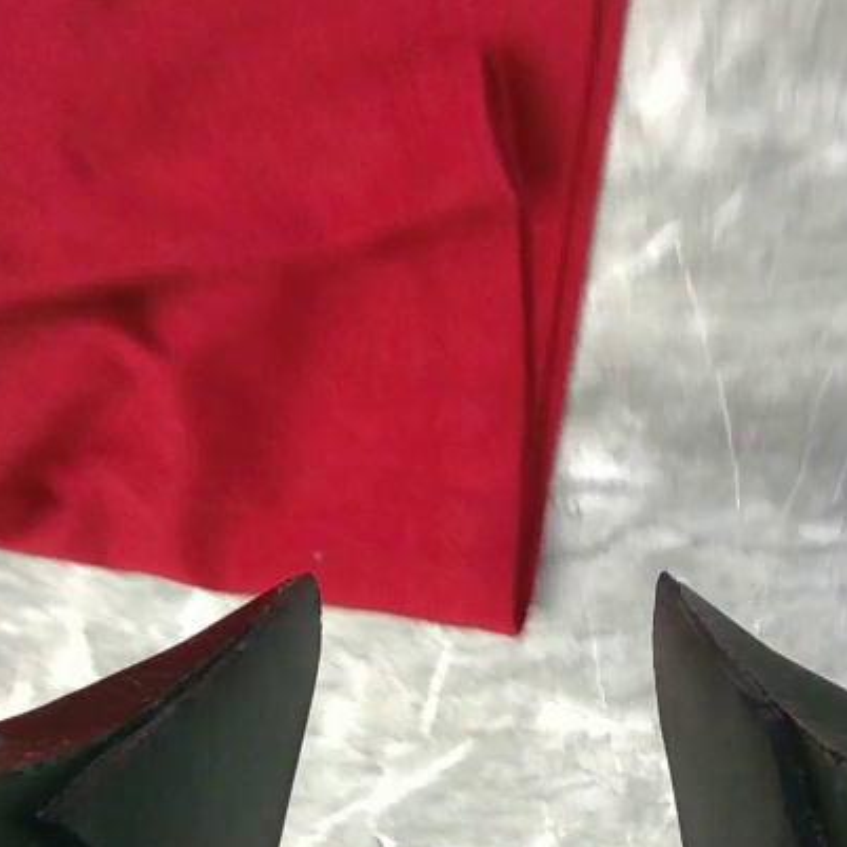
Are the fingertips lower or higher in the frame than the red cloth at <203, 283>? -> In the frame, the fingertips appear lower than the red cloth at <203, 283>.
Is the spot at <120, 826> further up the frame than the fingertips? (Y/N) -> N.
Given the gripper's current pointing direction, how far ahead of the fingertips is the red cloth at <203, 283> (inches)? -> Something like 3.6 inches.
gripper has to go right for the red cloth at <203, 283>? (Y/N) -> N
